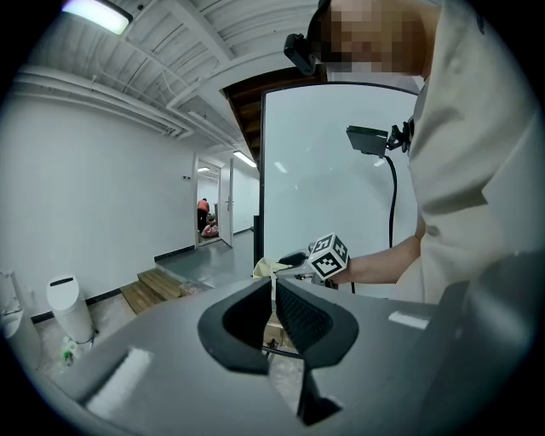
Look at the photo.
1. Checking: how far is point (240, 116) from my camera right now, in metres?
1.56 metres
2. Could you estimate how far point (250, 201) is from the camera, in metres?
4.21 metres
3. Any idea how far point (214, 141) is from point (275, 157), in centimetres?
301 centimetres
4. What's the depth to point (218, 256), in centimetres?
225 centimetres
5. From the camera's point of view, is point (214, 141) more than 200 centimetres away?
Yes
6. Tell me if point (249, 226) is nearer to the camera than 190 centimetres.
No
